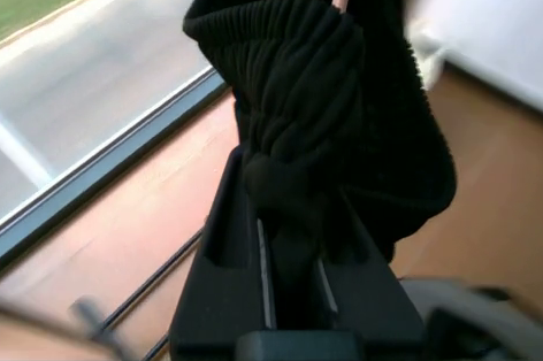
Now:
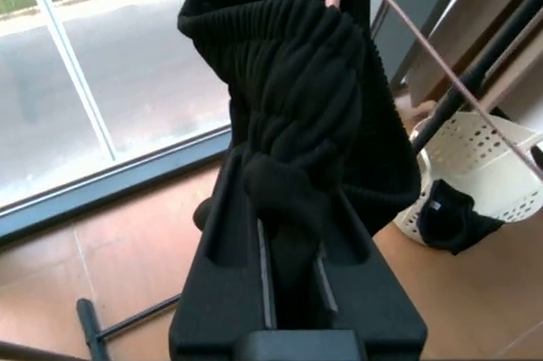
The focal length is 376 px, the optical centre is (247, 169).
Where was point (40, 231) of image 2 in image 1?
[14, 263]
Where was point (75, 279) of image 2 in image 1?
[64, 292]
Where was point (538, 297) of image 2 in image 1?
[463, 160]
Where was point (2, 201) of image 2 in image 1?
out of view
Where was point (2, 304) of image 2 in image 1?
[1, 339]
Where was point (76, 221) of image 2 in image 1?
[45, 241]
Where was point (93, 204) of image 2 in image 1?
[56, 220]
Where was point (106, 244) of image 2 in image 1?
[82, 250]
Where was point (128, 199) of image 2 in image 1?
[88, 205]
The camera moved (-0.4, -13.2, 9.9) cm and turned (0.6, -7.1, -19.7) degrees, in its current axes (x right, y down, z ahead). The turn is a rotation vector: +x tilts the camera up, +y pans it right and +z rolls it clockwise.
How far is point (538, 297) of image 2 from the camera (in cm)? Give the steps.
Match in image 1: (463, 160)
Lens distortion: small
Without the rotation = (463, 160) rotated by (-0.6, 7.1, 19.7) degrees = (518, 251)
Parallax in y = 251 − 297 = -46 px
Pixels from centre = 251 − 169 = 82 px
Depth = (focal length × move down − pixels from centre × move ahead) ÷ parallax = (376 × (-13.2) − 82 × 9.9) ÷ (-46) = (-4963.2 − 811.8) ÷ (-46) = -5775 ÷ (-46) = 125.5 cm
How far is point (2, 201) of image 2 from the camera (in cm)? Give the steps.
Match in image 1: out of view, so can't triangulate
Depth ≈ 121.7 cm
